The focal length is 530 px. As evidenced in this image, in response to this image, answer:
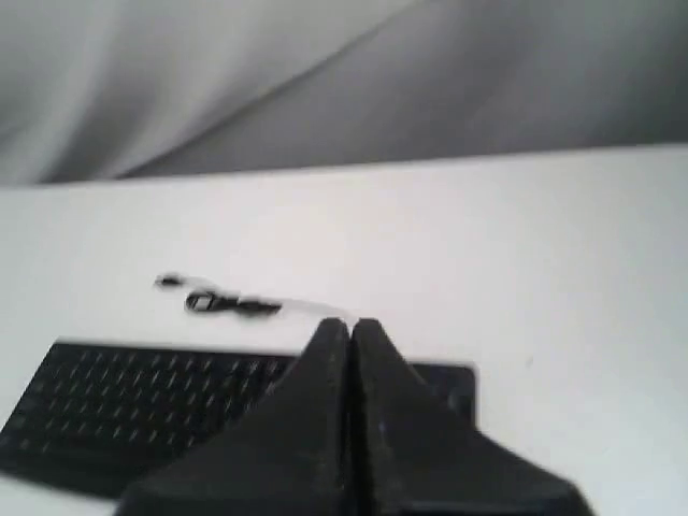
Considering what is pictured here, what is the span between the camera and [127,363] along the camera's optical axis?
52.5 centimetres

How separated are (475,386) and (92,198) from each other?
2.057 feet

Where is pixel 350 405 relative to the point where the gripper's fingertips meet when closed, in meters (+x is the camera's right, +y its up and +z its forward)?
(0.000, 0.000, -0.016)

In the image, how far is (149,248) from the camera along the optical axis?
2.219 feet

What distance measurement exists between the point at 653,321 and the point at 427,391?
442 millimetres

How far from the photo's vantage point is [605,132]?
834 mm

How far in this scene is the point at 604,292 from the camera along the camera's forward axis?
1.568ft

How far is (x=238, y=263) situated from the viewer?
62.0cm

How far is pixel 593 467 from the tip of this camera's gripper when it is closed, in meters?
0.34

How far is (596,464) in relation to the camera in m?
0.38

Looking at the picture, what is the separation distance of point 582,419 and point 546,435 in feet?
0.10

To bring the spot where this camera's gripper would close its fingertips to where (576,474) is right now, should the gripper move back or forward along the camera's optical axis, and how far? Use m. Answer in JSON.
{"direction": "forward", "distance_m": 0.261}

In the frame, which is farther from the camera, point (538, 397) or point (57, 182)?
point (57, 182)

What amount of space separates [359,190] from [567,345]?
309mm

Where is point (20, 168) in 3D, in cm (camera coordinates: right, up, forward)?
(-59.0, 12.4, 97.9)

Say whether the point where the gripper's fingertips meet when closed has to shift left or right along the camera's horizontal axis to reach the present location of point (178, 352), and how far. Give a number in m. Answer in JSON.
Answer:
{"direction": "left", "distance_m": 0.162}

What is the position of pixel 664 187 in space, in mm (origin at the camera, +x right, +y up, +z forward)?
(330, 50, 550)

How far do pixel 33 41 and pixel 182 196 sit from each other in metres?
0.36

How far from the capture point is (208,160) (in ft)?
3.31

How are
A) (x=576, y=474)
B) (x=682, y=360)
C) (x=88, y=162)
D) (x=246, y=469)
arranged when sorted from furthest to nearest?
(x=88, y=162) > (x=682, y=360) > (x=576, y=474) > (x=246, y=469)

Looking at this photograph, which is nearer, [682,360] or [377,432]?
[377,432]

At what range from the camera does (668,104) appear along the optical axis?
78.2 centimetres

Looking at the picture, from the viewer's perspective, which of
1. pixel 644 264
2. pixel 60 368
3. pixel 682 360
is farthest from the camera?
pixel 60 368

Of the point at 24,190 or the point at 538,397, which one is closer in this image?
the point at 538,397

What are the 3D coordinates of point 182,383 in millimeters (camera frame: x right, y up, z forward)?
(-149, -136, 493)

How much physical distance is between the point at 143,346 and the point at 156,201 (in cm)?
27.5

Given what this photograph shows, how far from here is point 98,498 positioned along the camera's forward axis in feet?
1.49
